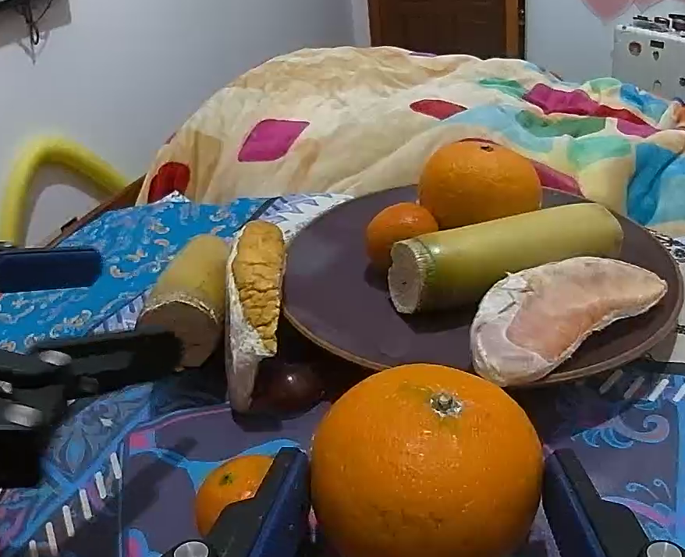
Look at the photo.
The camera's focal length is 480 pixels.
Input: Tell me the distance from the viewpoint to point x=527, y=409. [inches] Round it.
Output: ~6 inches
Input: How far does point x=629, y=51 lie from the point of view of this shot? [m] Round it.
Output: ~1.29 meters
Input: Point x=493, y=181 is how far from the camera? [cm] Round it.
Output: ~22 centimeters
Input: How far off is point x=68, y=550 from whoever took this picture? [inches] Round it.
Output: ~5 inches
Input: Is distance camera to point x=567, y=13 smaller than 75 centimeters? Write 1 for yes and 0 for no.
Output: 0
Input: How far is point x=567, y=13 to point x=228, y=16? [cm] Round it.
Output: ~135 centimeters
